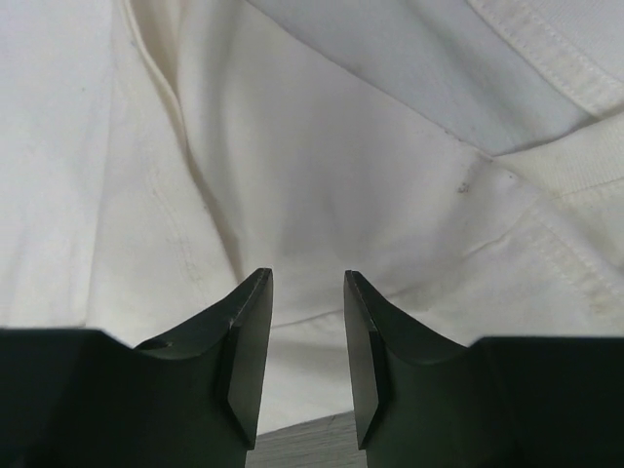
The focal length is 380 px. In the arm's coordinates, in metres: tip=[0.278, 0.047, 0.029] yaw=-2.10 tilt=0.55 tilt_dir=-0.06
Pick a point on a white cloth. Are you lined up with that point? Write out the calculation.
White cloth: at (308, 175)
Going straight down, the gripper lands at: (315, 264)
Offset right in the image ≈ -0.002 m
Offset up in the image ≈ 0.038 m
Image right, in the arm's axes = (cos(yaw), sin(yaw)) = (cos(-2.10), sin(-2.10)) = (-0.505, -0.863)
Image up, in the arm's axes = (-sin(yaw), cos(yaw)) = (0.863, -0.505)
Move = offset right × image right + offset up × image up = -0.002 × (-0.505, -0.863) + 0.038 × (0.863, -0.505) = (0.034, -0.017) m
New position = tip + move = (0.278, 0.047) + (0.034, -0.017) = (0.312, 0.030) m
Length of the move = √(0.034² + (-0.017)²) = 0.038 m
Lined up (within 0.02 m)? 0.038 ≥ 0.02, so no
